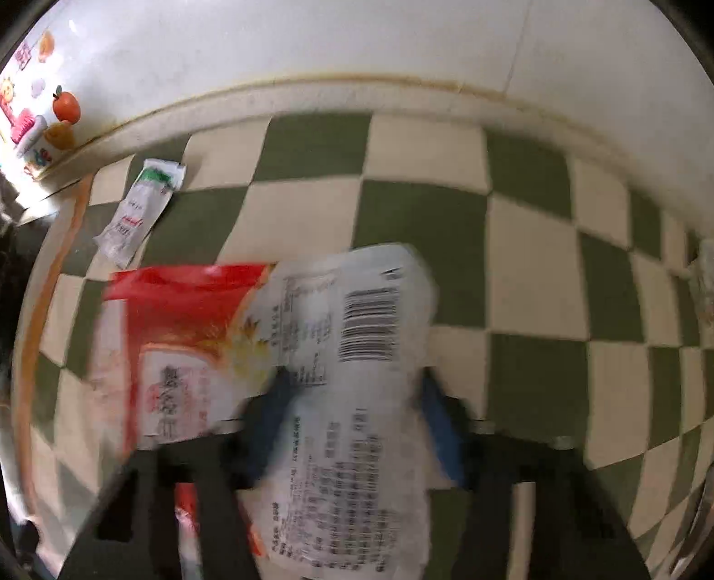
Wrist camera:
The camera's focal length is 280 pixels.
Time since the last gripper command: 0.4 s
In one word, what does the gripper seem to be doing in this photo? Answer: Grasping
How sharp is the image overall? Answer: The image is soft and somewhat blurry, so the small print is hard to read.
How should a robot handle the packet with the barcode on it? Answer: Grip it gently to avoid tearing it
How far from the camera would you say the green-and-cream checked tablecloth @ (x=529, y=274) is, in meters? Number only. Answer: 0.157
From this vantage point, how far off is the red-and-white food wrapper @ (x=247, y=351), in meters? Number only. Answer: 0.137
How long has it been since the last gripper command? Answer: 0.4 s
